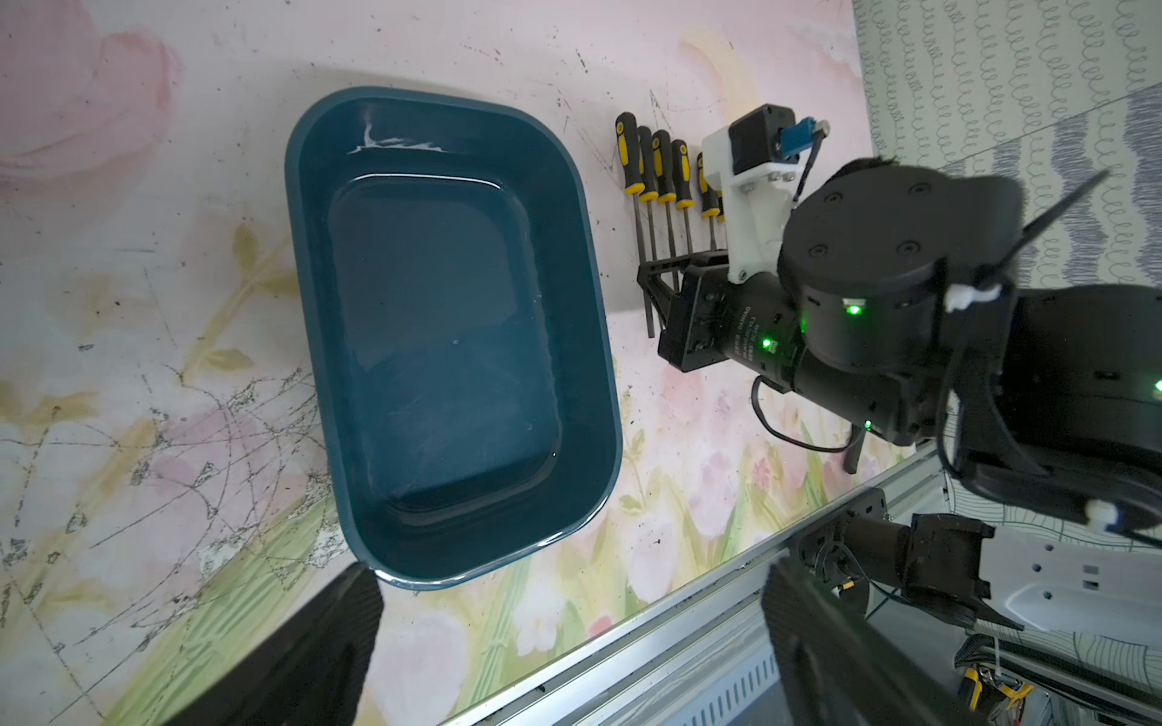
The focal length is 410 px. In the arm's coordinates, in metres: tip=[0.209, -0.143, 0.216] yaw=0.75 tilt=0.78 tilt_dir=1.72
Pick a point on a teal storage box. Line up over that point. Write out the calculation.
Teal storage box: at (439, 352)
Spot straight below the gripper: (424, 479)
Offset right in the image ≈ 0.006 m
Offset up in the image ≈ 0.079 m
Image right, in the arm's axes = (cos(yaw), sin(yaw)) = (cos(0.75), sin(0.75)) = (0.732, 0.682)
Image up, in the arm's axes = (-sin(yaw), cos(yaw)) = (-0.682, 0.732)
Move = offset right · image right + offset up · image up = 0.006 · (0.732, 0.682) + 0.079 · (-0.682, 0.732) = (-0.049, 0.062) m
Target = tip + move = (0.209, -0.143) + (-0.049, 0.062) = (0.160, -0.081) m
Distance to move = √((-0.049)² + 0.062²) = 0.079 m
Lined up to begin with (within 0.02 m)? 0.079 ≥ 0.02, so no
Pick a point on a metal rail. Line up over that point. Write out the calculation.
Metal rail: at (691, 617)
Spot straight below the gripper: (424, 479)
Offset right in the image ≈ 0.240 m
Offset up in the image ≈ -0.132 m
Image right, in the arm's axes = (cos(yaw), sin(yaw)) = (cos(0.75), sin(0.75)) = (0.732, 0.682)
Image up, in the arm's axes = (-sin(yaw), cos(yaw)) = (-0.682, 0.732)
Move = offset right · image right + offset up · image up = 0.240 · (0.732, 0.682) + (-0.132) · (-0.682, 0.732) = (0.266, 0.067) m
Target = tip + move = (0.209, -0.143) + (0.266, 0.067) = (0.475, -0.076) m
Distance to move = √(0.266² + 0.067²) = 0.274 m
Lined up to begin with (within 0.02 m)? 0.274 ≥ 0.02, so no
